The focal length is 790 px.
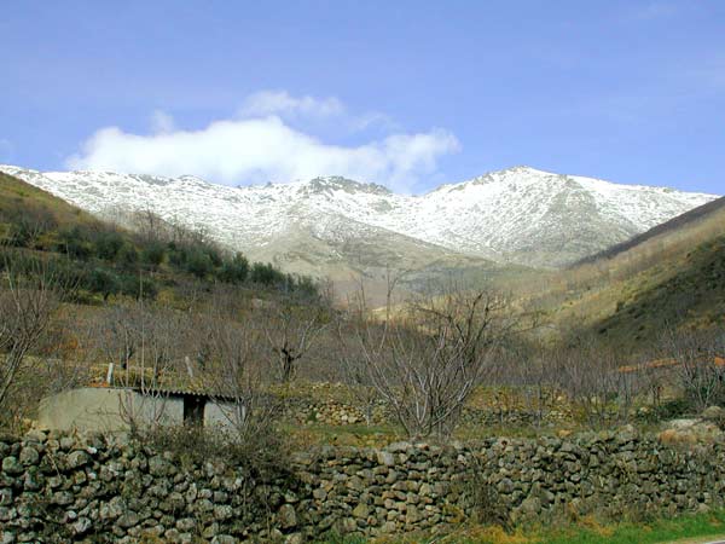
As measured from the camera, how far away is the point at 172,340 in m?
30.9

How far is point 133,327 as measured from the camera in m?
31.8

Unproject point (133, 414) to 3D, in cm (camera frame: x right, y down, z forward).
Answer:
(-481, 299, 1662)

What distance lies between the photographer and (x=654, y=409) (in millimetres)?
36938

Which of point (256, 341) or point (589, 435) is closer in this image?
point (589, 435)

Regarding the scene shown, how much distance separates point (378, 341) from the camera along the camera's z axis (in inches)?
1174

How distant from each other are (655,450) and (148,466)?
43.9 ft

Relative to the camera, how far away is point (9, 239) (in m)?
26.9

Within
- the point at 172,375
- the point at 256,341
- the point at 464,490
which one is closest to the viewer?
the point at 464,490

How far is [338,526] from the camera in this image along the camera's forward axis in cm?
1405

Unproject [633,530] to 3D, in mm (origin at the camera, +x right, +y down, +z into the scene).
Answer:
(6090, 5792, 17750)

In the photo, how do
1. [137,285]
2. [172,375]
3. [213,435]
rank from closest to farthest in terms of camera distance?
1. [213,435]
2. [172,375]
3. [137,285]

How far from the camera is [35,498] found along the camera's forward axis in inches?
426

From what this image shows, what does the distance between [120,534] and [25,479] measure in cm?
167

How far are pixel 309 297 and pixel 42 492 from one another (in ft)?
172

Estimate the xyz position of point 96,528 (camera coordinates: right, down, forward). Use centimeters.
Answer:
(-381, 367, 1130)

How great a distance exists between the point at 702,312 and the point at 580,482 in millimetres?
64043

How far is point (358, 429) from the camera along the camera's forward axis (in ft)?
86.2

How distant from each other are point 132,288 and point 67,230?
2248 centimetres

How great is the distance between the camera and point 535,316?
23.1 meters

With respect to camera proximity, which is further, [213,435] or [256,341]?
[256,341]

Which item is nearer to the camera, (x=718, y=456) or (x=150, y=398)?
(x=150, y=398)

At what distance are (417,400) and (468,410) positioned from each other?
14.9 metres
